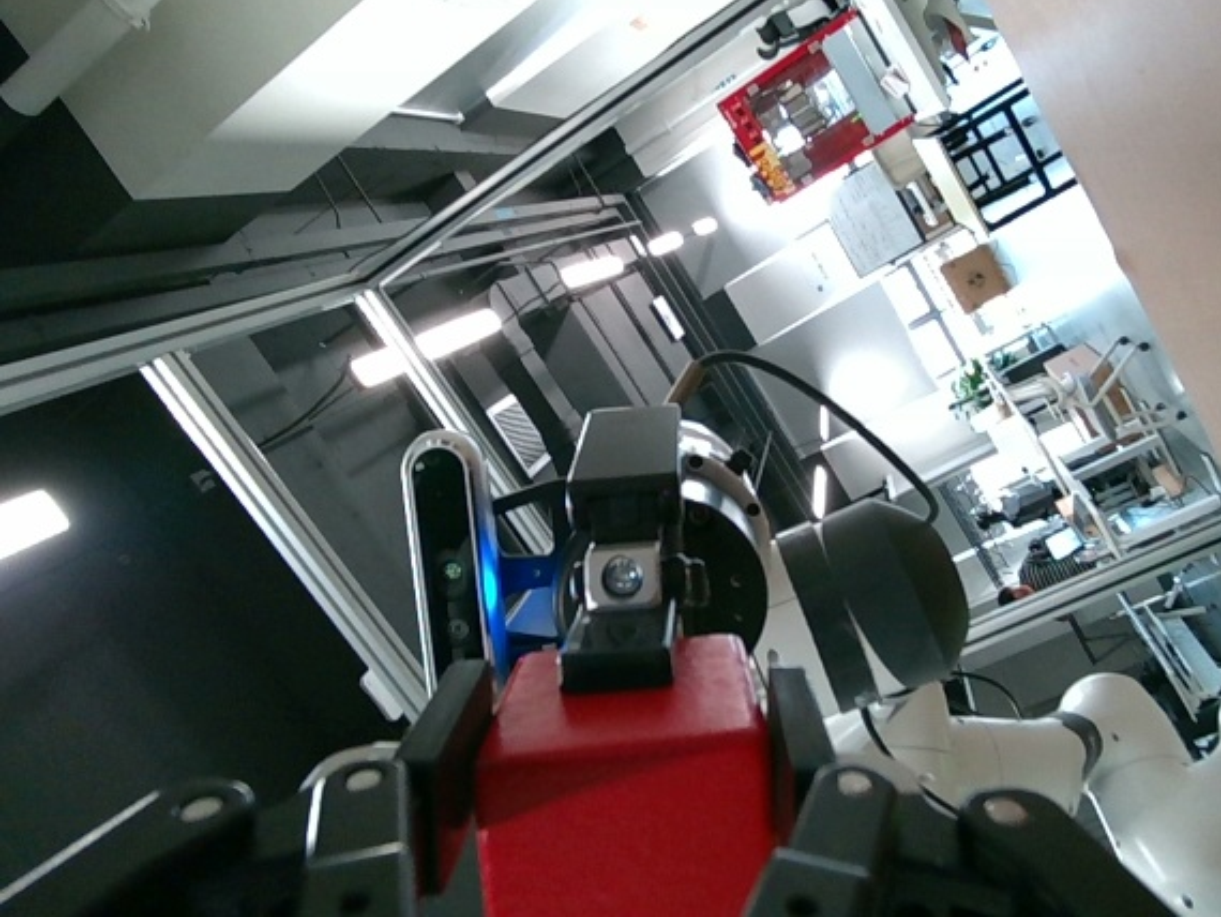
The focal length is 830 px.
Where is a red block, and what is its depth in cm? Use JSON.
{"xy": [622, 800], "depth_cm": 13.3}
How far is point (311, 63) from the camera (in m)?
2.91
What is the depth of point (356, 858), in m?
0.09
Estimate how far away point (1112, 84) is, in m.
0.99
